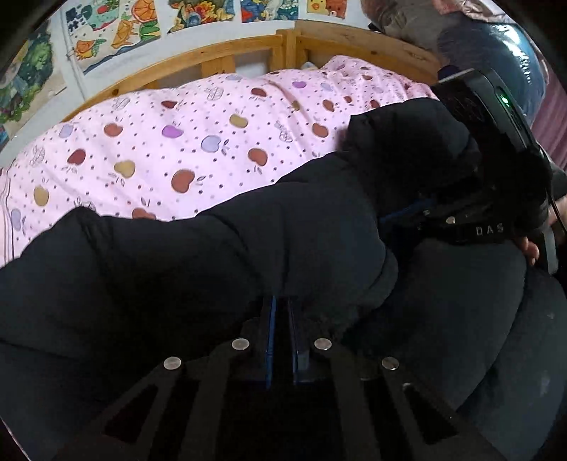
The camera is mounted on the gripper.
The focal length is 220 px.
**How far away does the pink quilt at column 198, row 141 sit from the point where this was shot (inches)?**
6.5

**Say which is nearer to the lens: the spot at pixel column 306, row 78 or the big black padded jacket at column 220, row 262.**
big black padded jacket at column 220, row 262

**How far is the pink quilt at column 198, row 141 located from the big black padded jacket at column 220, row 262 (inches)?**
4.5

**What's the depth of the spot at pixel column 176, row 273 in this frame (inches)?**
4.3

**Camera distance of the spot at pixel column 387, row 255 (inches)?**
5.6

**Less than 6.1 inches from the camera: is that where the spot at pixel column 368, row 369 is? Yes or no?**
yes

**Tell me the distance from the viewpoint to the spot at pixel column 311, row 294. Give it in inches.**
4.9

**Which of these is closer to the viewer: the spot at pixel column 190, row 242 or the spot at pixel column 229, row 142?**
spot at pixel column 190, row 242

